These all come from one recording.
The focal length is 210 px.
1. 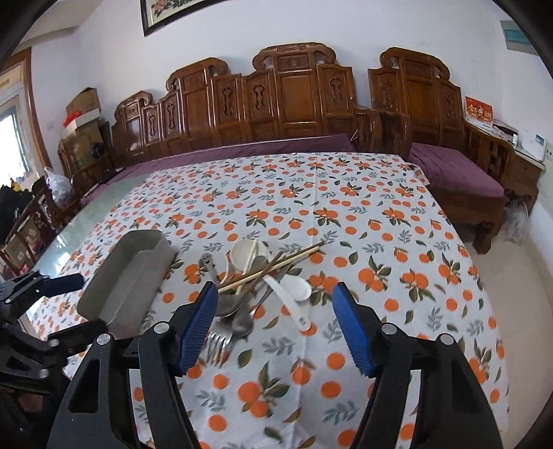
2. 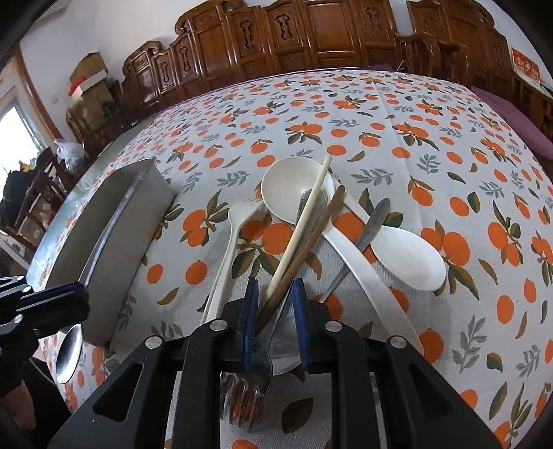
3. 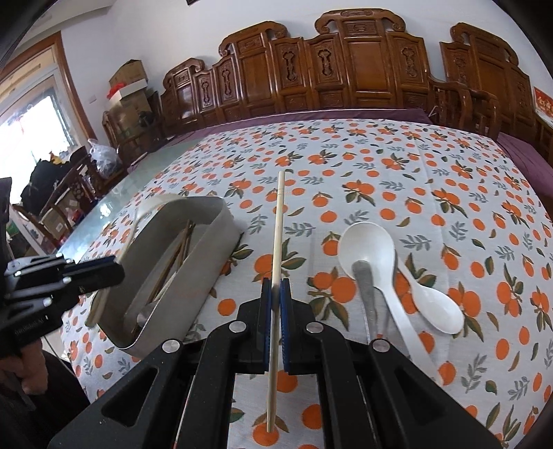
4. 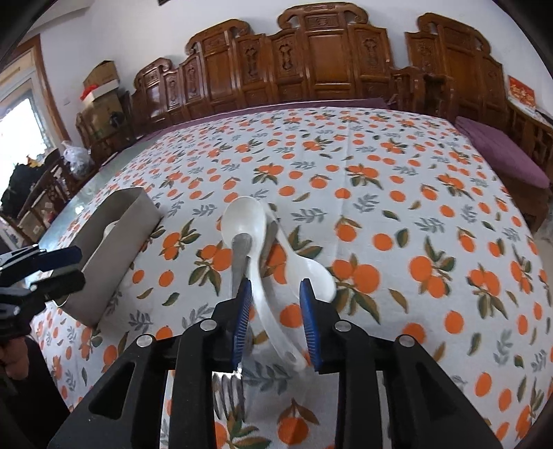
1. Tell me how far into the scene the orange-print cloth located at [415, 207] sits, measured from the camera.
20.6 cm.
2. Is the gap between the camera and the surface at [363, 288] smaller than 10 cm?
No.
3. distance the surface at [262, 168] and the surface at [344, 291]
23.1 cm.
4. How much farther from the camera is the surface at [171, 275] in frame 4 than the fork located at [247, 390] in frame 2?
11.3 cm.
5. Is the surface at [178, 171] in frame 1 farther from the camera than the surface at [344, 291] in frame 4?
Yes.
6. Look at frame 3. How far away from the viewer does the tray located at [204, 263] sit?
21.4 cm.
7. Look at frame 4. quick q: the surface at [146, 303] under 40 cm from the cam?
Yes.
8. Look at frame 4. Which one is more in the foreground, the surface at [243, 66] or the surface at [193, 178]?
The surface at [193, 178].
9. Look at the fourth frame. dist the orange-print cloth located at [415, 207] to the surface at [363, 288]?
12.4 cm.
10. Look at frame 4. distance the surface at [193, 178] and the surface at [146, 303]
23.8 cm.
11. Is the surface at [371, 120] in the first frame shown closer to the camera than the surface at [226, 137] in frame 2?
No.
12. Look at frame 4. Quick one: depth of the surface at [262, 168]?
32.2 cm.
